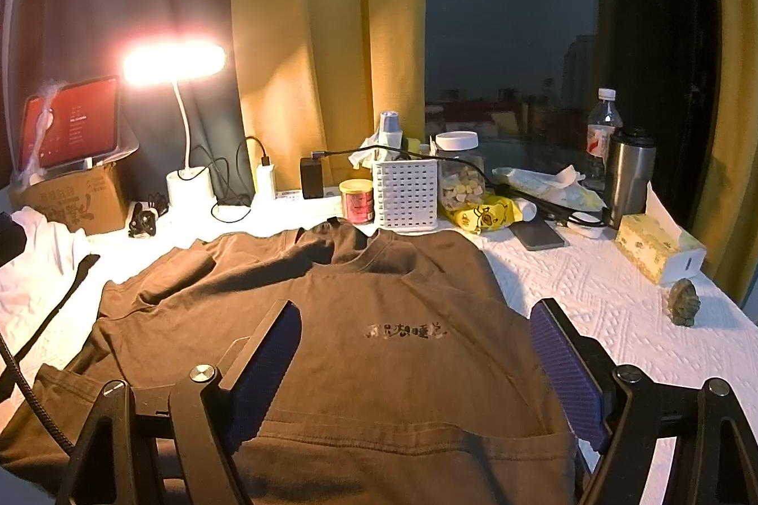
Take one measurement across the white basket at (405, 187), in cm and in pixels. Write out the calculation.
Physical size ≈ 9.3 cm
Opposite edges: (374, 197), (437, 194)
Size in the image = √((437 − 374)² + (197 − 194)²) = 63 px
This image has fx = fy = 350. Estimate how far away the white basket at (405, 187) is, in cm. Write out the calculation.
Depth = focal length × physical size / size in the image = 350 × 9.3 / 63 = 51.7 cm
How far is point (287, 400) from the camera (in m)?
0.248
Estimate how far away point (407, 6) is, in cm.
44.4
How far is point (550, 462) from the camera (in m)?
0.184
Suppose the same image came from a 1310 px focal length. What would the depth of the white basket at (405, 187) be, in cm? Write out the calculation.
Depth = focal length × physical size / size in the image = 1310 × 9.3 / 63 = 193.4 cm
